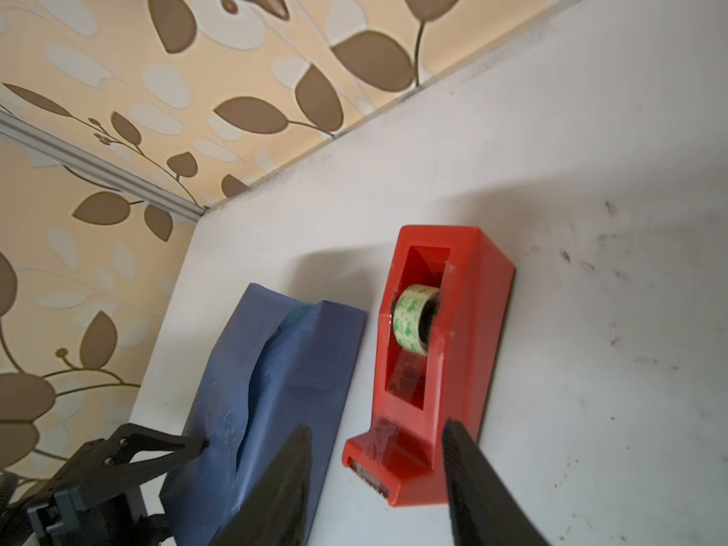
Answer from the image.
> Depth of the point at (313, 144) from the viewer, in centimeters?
It's about 49.1 centimeters away.
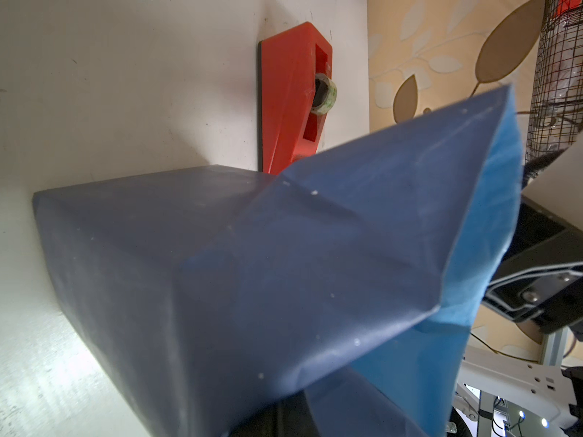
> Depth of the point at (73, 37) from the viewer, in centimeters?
It's about 13.5 centimeters away.
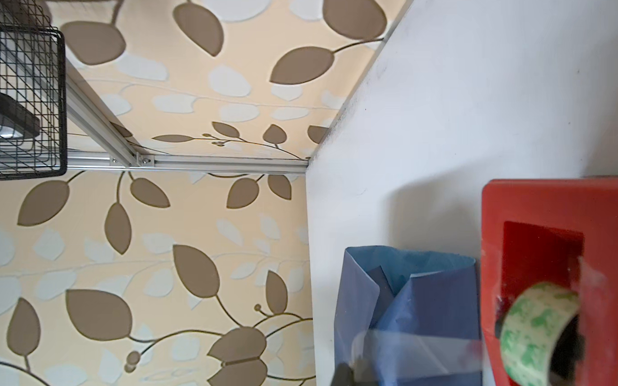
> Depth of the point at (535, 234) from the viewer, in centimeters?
It's about 10.8 centimeters away.
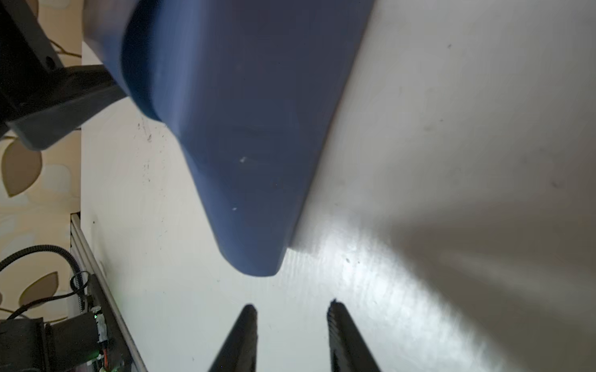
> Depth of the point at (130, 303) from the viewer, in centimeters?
It's about 34.0 centimeters away.
